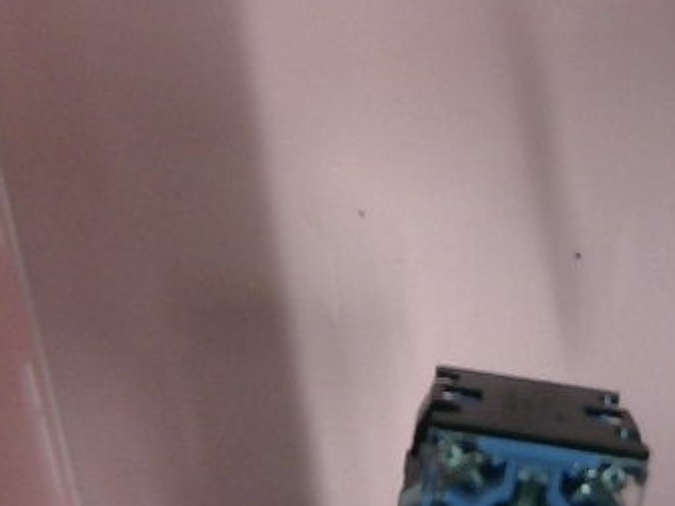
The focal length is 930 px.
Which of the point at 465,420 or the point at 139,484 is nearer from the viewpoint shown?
the point at 465,420

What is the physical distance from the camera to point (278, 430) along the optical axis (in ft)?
0.687

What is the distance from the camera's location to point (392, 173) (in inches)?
7.65

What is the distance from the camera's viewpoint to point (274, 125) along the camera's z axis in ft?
0.639

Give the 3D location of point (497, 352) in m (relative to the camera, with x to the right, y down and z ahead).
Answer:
(0.035, 0.022, 0.200)

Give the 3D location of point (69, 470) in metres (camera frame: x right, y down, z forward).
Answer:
(-0.060, 0.049, 0.217)

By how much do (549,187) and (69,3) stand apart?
104 millimetres

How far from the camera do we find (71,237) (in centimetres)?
20.5

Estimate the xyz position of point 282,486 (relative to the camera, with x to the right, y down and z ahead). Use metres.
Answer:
(-0.012, 0.052, 0.212)

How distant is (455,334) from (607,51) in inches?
2.65

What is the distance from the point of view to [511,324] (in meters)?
0.198

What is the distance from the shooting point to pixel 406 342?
0.202m

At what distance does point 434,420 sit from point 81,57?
109 mm

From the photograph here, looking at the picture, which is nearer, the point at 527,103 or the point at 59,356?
the point at 527,103

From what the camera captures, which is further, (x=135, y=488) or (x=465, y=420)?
(x=135, y=488)

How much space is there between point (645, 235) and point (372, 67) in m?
0.067

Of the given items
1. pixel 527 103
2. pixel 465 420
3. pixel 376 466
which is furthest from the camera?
pixel 376 466

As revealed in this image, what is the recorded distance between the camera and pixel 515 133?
0.189m

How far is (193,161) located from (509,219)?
67 mm

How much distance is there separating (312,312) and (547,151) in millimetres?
61

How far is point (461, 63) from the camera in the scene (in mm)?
188

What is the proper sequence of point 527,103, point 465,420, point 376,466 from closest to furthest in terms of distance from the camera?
point 465,420 → point 527,103 → point 376,466

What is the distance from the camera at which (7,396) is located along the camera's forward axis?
0.706 ft
